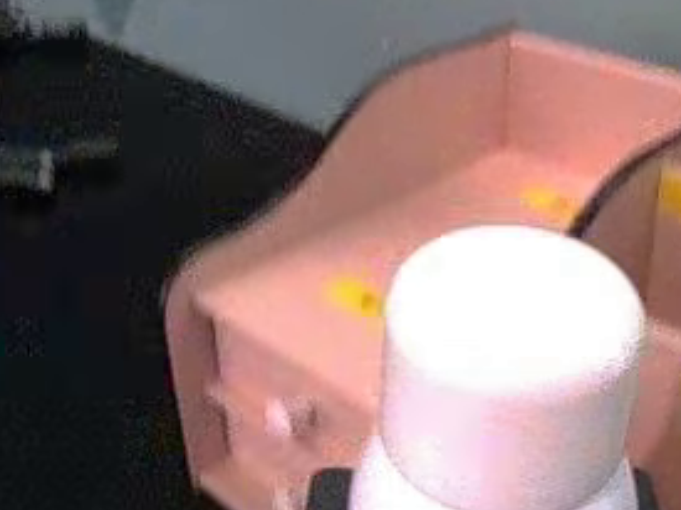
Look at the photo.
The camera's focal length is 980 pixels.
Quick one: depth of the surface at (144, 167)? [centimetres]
64.1 centimetres
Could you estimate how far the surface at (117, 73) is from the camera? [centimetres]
80.3 centimetres
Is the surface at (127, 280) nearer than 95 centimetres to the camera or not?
yes
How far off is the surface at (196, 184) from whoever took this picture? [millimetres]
616 millimetres
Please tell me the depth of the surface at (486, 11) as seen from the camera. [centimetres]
53.4 centimetres
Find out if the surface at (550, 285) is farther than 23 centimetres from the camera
no
